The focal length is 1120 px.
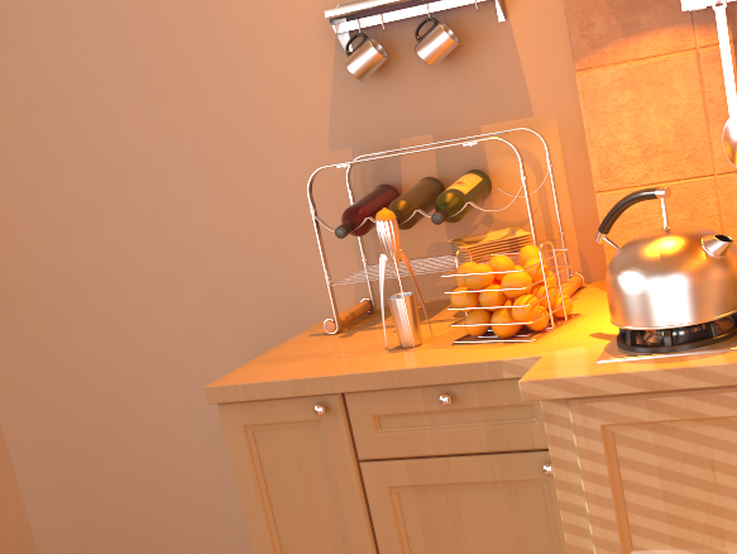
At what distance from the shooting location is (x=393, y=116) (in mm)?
2686

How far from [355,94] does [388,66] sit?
0.11 m

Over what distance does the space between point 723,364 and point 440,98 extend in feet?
3.73

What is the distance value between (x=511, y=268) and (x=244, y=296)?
3.24 feet

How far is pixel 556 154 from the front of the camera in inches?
99.8

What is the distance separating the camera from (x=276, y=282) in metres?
2.93

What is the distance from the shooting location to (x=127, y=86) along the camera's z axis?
9.78 ft

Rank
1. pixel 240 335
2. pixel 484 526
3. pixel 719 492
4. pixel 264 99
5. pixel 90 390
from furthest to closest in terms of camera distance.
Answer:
pixel 90 390 → pixel 240 335 → pixel 264 99 → pixel 484 526 → pixel 719 492

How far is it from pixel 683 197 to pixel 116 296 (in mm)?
1605

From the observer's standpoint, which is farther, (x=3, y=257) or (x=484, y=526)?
(x=3, y=257)

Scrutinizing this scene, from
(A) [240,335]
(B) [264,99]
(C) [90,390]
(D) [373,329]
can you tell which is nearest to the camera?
(D) [373,329]

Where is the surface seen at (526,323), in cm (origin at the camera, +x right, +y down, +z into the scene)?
(30, 9, 211)

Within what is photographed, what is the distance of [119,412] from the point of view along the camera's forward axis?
3240 mm

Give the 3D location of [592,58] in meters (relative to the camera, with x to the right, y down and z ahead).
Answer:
(0.46, -0.45, 2.31)

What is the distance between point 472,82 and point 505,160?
0.19 m

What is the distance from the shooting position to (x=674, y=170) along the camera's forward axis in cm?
228

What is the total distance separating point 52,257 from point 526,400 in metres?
1.78

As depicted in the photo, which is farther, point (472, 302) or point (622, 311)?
point (472, 302)

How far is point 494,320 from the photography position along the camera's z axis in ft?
7.10

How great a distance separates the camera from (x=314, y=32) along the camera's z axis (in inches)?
107

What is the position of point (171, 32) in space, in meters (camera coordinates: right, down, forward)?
(-0.49, -0.61, 2.89)

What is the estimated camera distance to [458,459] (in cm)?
213
